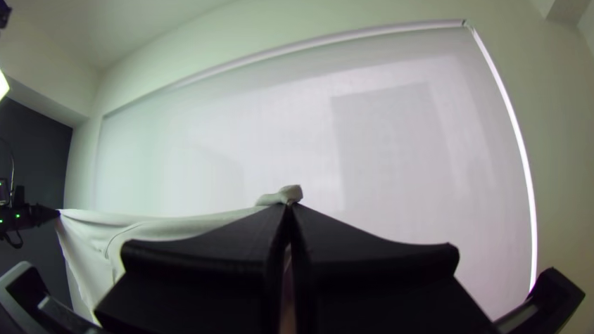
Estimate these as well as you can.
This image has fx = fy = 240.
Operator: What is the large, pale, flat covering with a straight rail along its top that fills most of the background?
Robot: A window blind
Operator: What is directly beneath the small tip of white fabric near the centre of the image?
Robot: The black gripper fingers
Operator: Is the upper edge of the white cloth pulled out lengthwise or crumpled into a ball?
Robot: Pulled out lengthwise
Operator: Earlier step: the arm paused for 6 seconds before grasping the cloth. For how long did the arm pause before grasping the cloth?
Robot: 6 seconds
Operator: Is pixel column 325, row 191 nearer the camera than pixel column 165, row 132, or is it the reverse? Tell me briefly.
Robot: That's pixel column 325, row 191.
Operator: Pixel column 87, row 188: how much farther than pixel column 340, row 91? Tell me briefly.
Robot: The gap is 0.260 meters.
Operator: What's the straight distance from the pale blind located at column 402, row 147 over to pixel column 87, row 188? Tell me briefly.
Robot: About 1.530 meters, straight-line.
